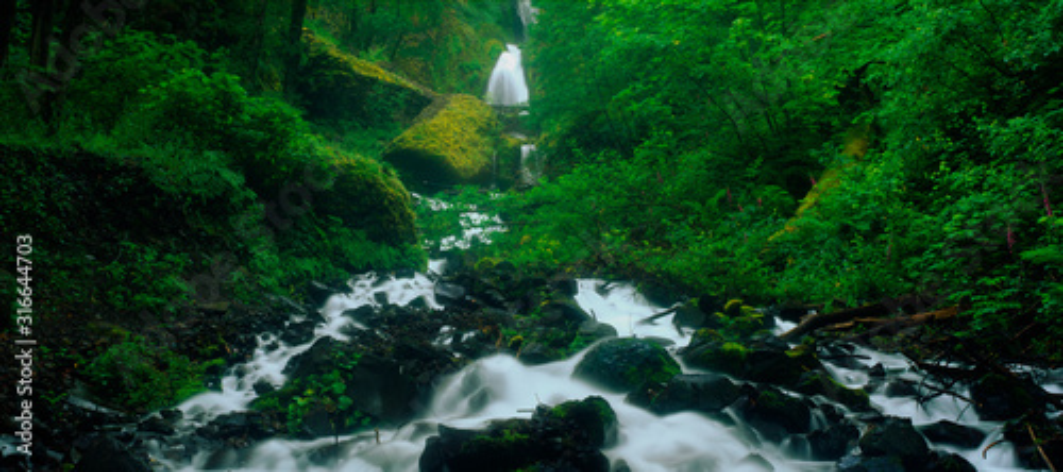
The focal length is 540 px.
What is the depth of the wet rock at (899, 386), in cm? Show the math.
Endpoints: (884, 393), (919, 393)
Physical size ≈ 30.8 cm
Size in pixels = 919 - 884 = 35 px
Depth = focal length · physical size / size in pixels = 540 · 30.8 / 35 = 475.2 cm
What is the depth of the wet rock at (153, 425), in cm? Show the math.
Endpoints: (137, 424), (174, 430)
Physical size ≈ 28.9 cm
Size in pixels = √((174 - 137)² + (430 - 424)²) = 37 px
Depth = focal length · physical size / size in pixels = 540 · 28.9 / 37 = 421.8 cm
